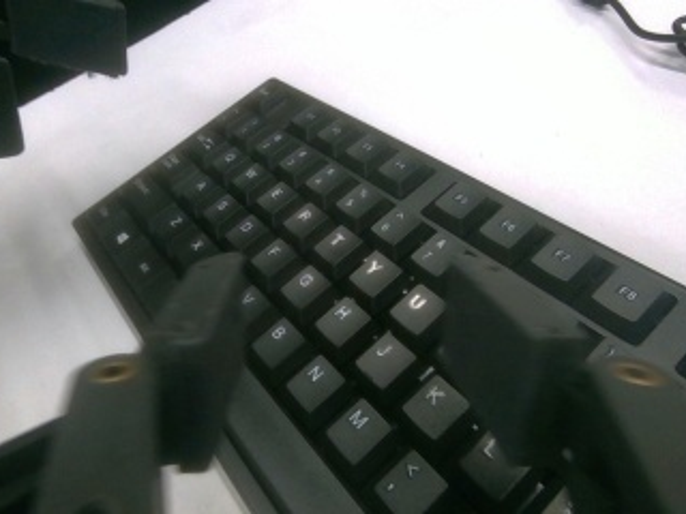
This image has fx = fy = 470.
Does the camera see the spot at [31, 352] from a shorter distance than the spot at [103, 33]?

No.

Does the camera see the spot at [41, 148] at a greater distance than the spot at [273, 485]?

Yes.

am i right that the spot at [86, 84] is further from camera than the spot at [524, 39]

Yes.

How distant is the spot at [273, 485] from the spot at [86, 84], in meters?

0.322 m.

